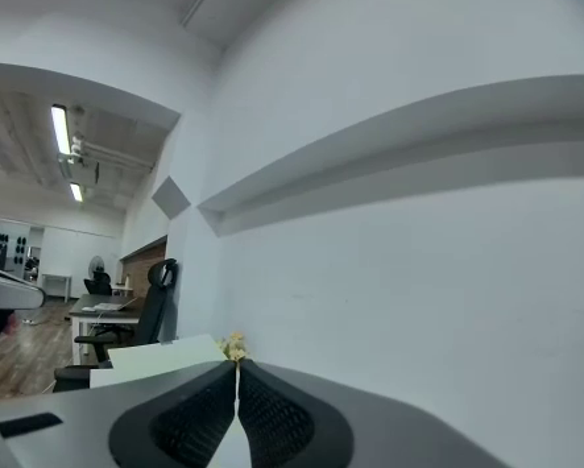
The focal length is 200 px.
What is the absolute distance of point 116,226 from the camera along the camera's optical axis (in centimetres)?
424.5

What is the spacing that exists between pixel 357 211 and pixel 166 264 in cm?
86.9

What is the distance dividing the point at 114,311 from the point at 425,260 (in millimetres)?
1797

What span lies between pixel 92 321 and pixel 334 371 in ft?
4.96

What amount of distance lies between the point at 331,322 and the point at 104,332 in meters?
3.38

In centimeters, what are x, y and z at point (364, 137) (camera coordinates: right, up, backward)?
(20.5, 26.5, -54.2)

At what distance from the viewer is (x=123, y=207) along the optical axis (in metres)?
4.34

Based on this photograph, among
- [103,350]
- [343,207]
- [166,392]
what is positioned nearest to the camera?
[166,392]

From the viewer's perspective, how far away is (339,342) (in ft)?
1.76

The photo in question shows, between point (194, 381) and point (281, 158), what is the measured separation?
66.0 cm

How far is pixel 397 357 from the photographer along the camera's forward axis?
435mm

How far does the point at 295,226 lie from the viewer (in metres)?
0.75

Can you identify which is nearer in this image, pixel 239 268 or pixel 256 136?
pixel 256 136

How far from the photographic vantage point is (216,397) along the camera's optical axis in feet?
0.23

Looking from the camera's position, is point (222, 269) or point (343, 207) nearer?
point (343, 207)

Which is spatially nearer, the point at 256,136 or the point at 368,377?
the point at 368,377

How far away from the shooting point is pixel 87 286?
5.533ft

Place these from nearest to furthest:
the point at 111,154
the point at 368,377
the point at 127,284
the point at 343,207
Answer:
the point at 368,377
the point at 343,207
the point at 111,154
the point at 127,284

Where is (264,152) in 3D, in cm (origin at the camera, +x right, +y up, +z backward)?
(-9.1, 29.6, -70.4)

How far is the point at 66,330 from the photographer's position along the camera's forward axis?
1585 millimetres

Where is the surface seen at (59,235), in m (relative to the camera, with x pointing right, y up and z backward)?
(-5.915, 0.238, -3.058)

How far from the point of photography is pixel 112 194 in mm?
3715

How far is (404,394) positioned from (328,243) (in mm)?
475
